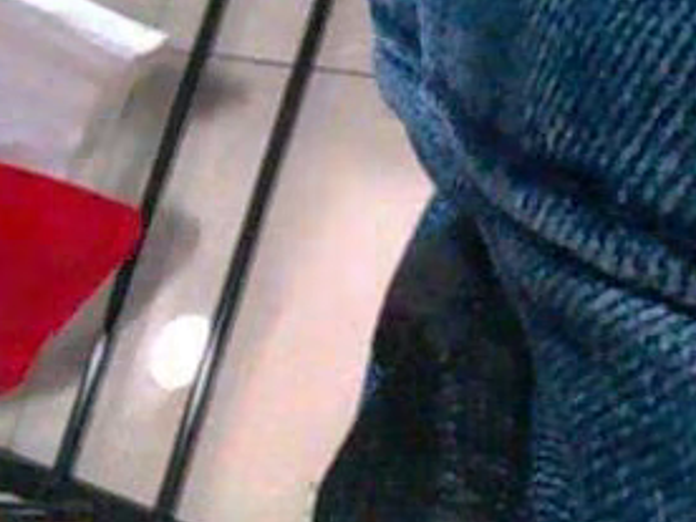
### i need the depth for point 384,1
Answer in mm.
roughly 86mm

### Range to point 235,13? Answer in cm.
roughly 102.6cm

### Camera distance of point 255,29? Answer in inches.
roughly 39.7in

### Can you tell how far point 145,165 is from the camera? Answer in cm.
roughly 104.0cm

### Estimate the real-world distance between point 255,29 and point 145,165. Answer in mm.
roughly 175mm

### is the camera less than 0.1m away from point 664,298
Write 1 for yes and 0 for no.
1

